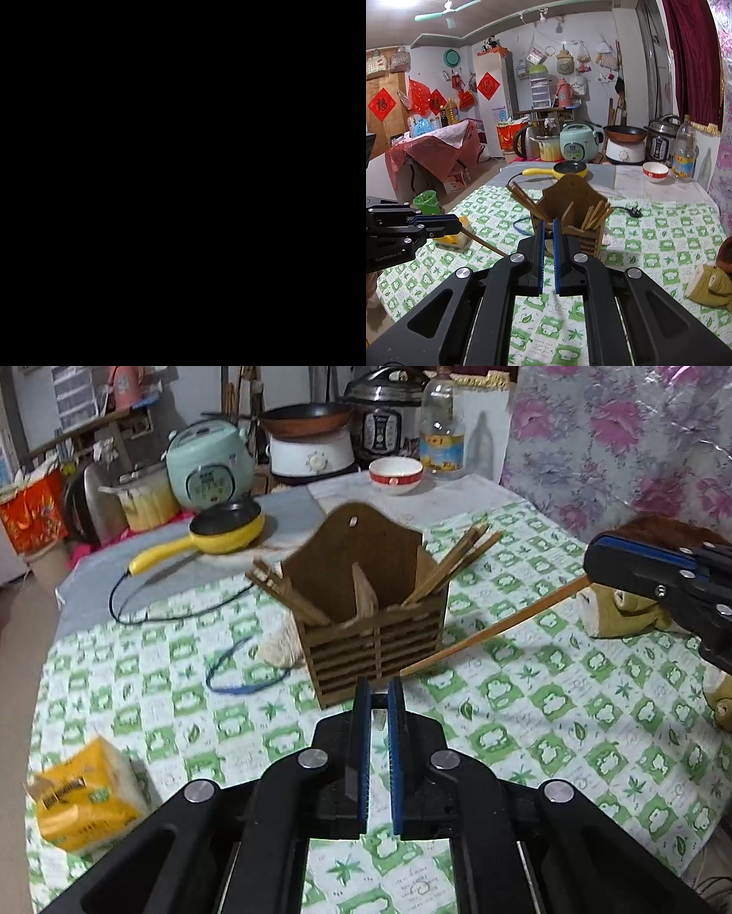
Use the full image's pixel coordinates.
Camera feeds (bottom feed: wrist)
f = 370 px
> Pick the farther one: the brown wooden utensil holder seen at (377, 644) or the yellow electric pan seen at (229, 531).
The yellow electric pan, by depth.
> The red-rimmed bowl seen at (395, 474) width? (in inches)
Best guess: 4.4 inches.
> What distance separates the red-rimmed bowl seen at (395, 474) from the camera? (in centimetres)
Its depth is about 76.7 centimetres.
